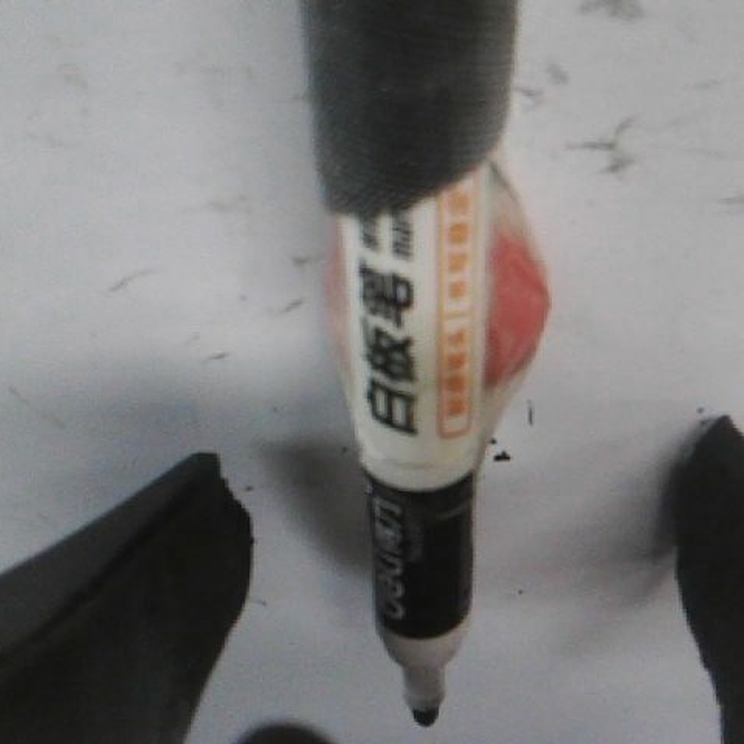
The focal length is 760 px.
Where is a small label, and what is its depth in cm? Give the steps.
Pixel: (420, 527)
Endpoints: (374, 557), (471, 557)
Size in pixels = 471 - 374 = 97 px
Physical size ~ 1.3 cm
Distance = focal length * physical size / size in pixels = 760 * 1.3 / 97 = 10.2 cm
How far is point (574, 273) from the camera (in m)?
0.106
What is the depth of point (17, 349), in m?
0.117
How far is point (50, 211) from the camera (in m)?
0.105
